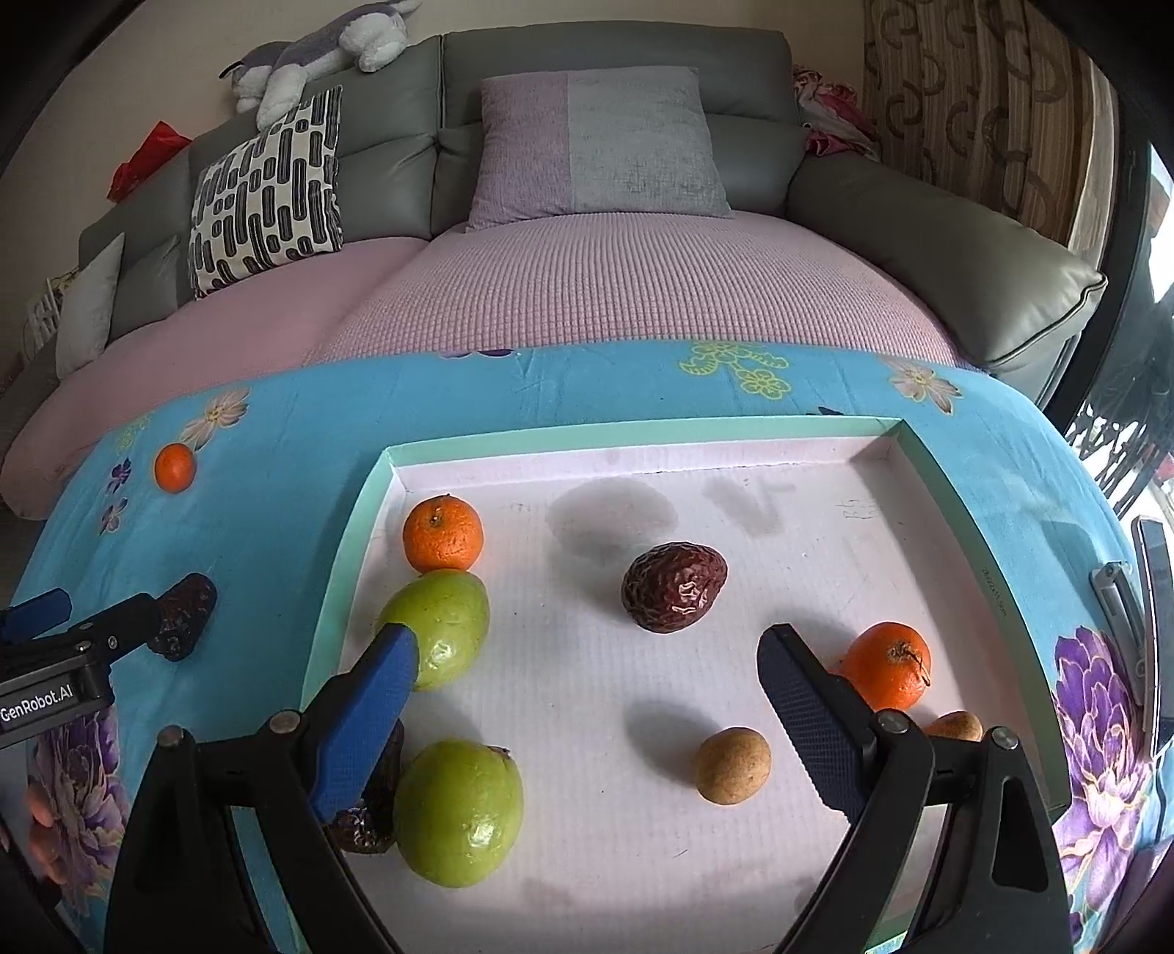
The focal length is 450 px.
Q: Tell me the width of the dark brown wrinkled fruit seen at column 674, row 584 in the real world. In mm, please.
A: 31 mm, roughly.
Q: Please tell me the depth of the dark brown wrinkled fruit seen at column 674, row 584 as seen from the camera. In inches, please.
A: Around 5.8 in.
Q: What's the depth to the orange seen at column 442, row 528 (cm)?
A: Close to 17.2 cm.
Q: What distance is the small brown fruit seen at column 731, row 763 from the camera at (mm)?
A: I'd estimate 111 mm.
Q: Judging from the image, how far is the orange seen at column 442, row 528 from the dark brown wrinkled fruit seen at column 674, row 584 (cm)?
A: Around 9.2 cm.
